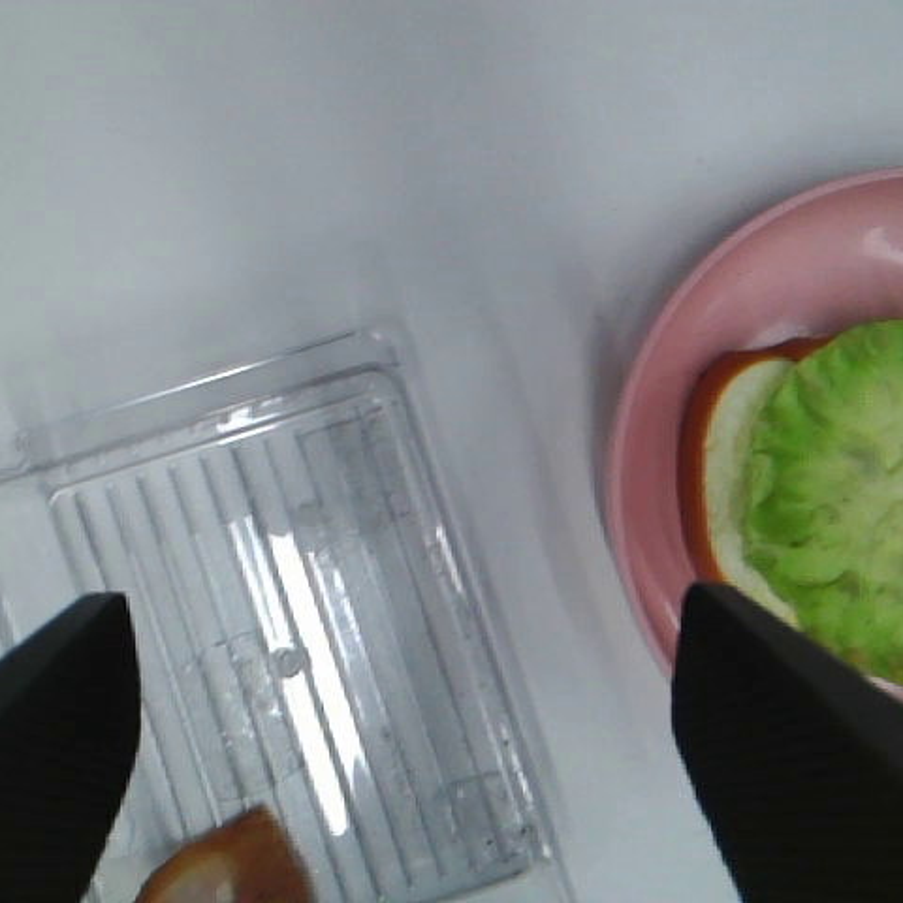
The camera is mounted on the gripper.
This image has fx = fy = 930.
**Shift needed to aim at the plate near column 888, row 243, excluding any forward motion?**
It needs 16.4 centimetres to the right and 1.4 centimetres up.

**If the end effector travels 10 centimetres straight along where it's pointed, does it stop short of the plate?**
Yes

